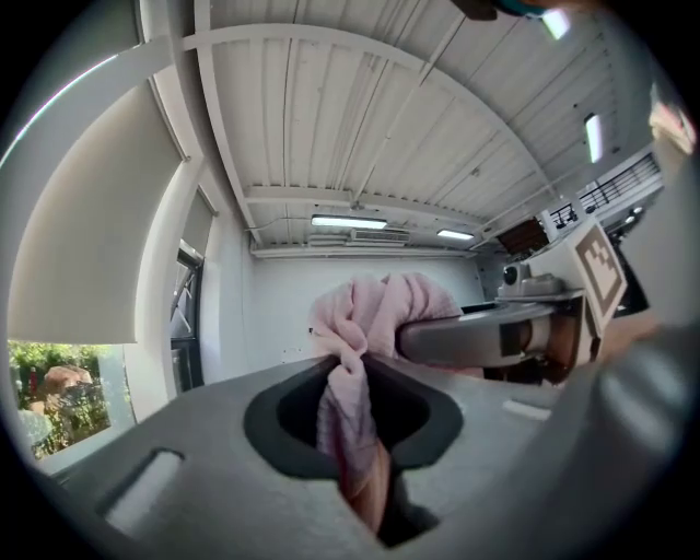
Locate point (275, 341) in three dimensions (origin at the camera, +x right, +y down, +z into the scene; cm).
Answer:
(-141.1, 124.8, 283.9)

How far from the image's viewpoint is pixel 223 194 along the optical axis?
147.8 cm

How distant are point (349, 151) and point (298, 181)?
2.474 ft

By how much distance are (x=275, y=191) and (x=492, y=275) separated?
7.29 m

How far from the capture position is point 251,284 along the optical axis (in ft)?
8.95

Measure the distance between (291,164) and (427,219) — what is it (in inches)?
110.10

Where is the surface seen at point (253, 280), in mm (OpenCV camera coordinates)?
(-1846, 90, 2892)

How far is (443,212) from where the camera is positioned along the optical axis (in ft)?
9.19

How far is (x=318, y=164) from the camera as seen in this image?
1702 millimetres

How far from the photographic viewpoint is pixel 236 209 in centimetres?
195.9

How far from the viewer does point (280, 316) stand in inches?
118.57

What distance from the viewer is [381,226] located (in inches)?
104.34

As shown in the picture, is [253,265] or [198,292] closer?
[198,292]

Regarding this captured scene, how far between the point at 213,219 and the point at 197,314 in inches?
45.48

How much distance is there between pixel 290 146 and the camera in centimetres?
140.1

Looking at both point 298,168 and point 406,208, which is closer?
point 298,168

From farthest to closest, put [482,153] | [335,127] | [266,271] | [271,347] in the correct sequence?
[266,271] → [271,347] → [482,153] → [335,127]
